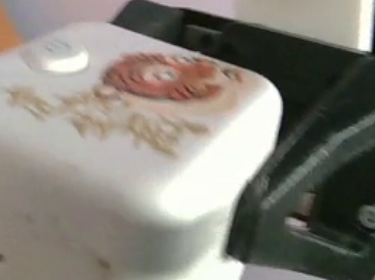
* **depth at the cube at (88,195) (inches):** 3.6
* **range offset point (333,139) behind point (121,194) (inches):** 1.8
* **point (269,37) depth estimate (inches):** 7.4
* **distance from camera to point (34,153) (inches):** 3.7
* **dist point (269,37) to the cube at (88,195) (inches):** 4.5
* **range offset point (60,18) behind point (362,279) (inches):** 28.8
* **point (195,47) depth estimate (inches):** 8.3
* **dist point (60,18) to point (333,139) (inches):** 32.5
